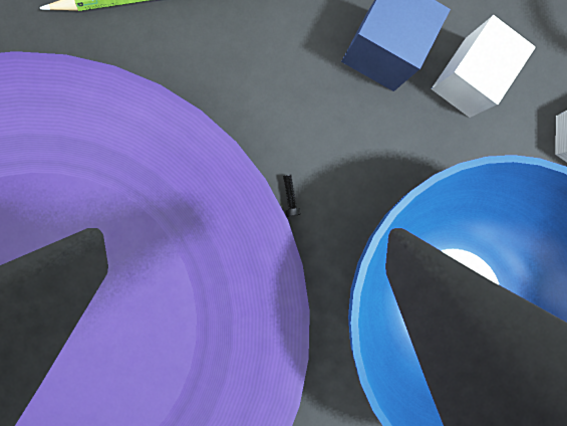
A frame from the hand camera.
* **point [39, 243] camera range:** 21 cm.
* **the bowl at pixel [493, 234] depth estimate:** 23 cm.
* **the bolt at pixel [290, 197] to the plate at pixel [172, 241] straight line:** 6 cm.
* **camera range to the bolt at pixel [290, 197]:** 22 cm.
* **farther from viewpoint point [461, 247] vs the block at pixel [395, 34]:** Point [461, 247].
